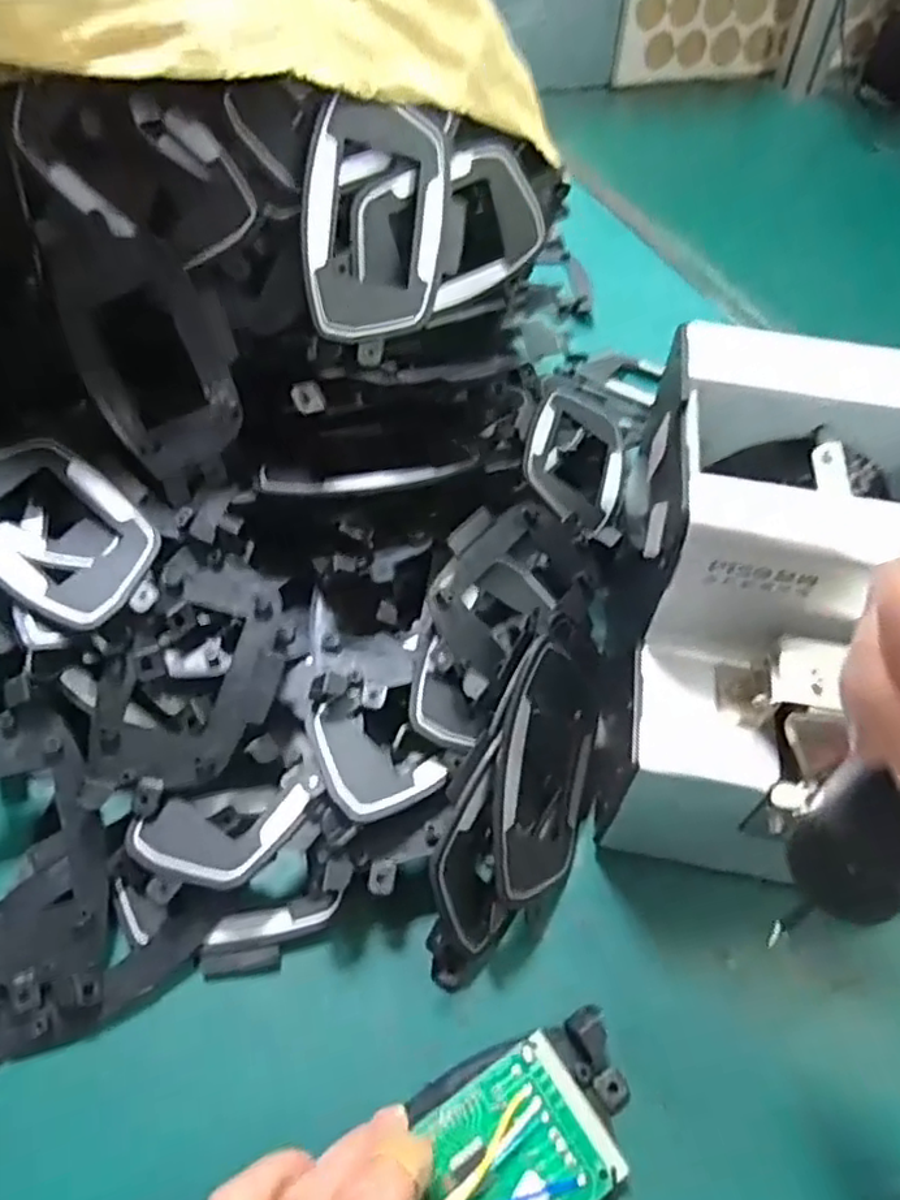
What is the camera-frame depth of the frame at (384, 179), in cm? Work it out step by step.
Edge pixels: (381, 104), (360, 343)
Real span across the line of sight ≈ 10.2 cm
Apparent span = sqrt((381 - 360)^2 + (343 - 104)^2) = 240 px
Focal length ≈ 770 px
Depth = focal length * real span / apparent span = 770 * 10.2 / 240 = 32.7 cm
